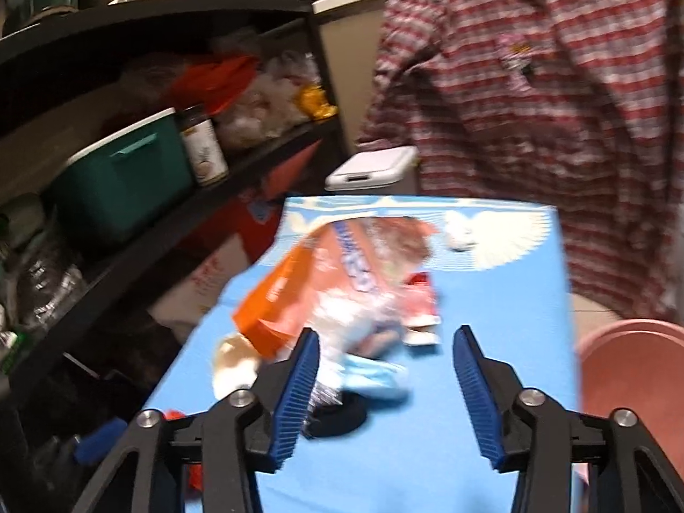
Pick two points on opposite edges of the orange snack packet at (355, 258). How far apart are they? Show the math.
Physical size ~ 23.3 cm
Edges: (236, 326), (421, 221)
Size in the image = sqrt((421 - 236)**2 + (326 - 221)**2) = 213 px
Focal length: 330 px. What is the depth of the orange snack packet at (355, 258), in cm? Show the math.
Depth = focal length * physical size / size in the image = 330 * 23.3 / 213 = 36.1 cm
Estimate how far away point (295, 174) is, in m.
0.838
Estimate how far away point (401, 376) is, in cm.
27.3
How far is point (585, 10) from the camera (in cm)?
38.1
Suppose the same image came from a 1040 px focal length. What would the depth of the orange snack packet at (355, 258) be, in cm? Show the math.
Depth = focal length * physical size / size in the image = 1040 * 23.3 / 213 = 113.8 cm
